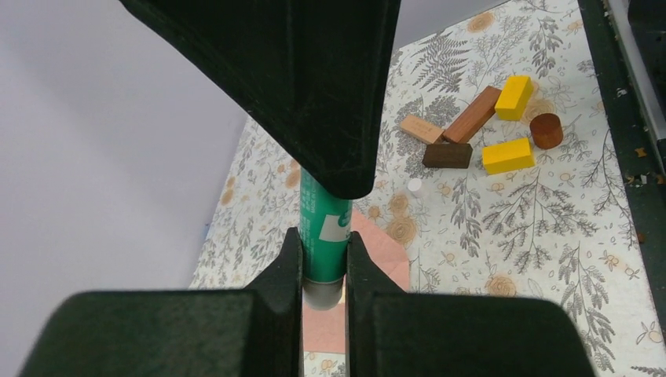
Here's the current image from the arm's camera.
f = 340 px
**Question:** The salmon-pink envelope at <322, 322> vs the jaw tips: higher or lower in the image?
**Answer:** Lower.

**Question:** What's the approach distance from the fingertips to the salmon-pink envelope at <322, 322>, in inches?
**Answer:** Roughly 3.0 in.

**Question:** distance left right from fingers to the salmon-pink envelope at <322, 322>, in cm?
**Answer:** Left by 1.4 cm.

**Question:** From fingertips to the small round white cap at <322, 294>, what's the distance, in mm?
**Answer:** Roughly 30 mm.

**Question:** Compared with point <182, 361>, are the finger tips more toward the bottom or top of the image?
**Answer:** Top.

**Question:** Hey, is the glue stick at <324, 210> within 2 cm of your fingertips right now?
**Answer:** No.

